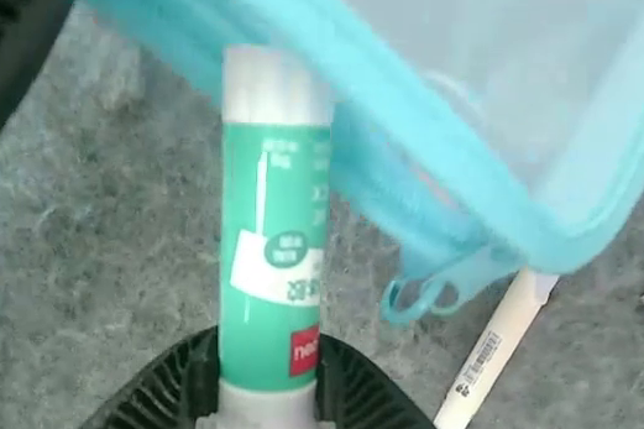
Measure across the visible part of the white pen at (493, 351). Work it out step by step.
Real span ≈ 1.3 cm
Edge pixels: (477, 342), (508, 360)
Span in pixels = √((508 − 477)² + (360 − 342)²) = 36 px
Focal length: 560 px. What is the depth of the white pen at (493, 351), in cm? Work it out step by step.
Depth = focal length × real span ÷ span in pixels = 560 × 1.3 ÷ 36 = 20.2 cm
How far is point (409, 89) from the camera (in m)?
0.085
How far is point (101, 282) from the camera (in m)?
0.201
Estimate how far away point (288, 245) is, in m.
0.103
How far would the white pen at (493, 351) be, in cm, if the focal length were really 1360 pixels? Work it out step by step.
Depth = focal length × real span ÷ span in pixels = 1360 × 1.3 ÷ 36 = 49.1 cm
